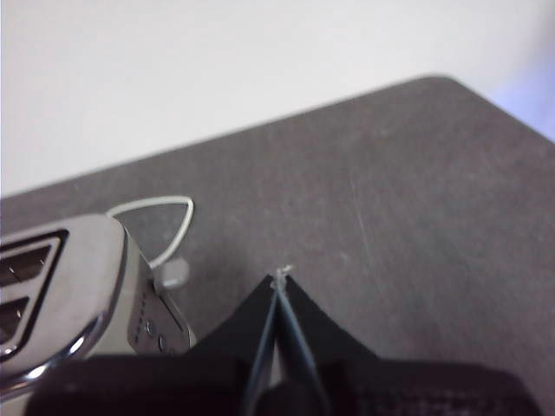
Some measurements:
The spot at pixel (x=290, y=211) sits 0.562 m from the camera.
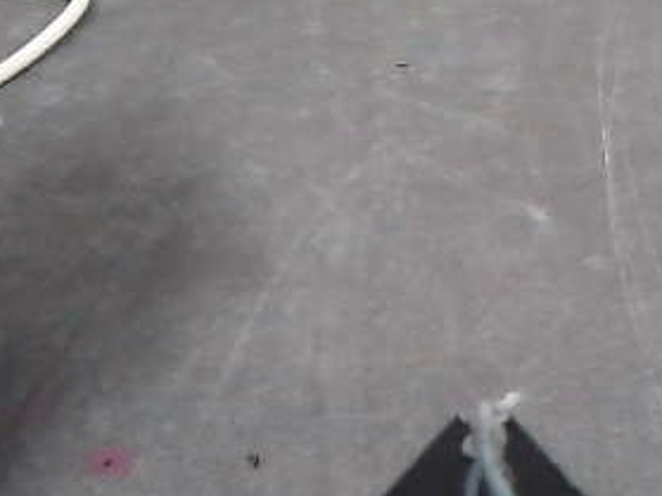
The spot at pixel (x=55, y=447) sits 0.304 m from the camera.
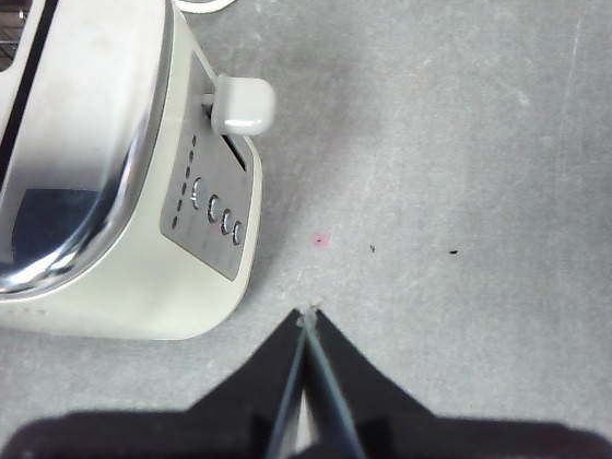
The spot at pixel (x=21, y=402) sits 0.344 m from the camera.
